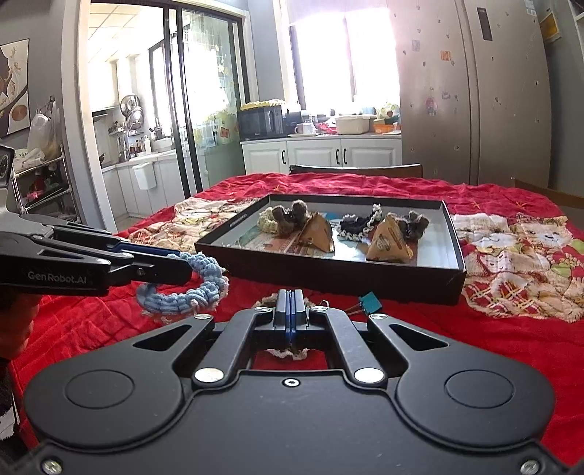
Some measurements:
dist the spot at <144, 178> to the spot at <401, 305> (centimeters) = 309.6
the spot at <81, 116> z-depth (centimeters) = 106.4
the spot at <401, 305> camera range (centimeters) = 24.6
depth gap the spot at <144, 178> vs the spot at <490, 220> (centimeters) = 234.6
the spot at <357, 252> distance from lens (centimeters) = 34.6
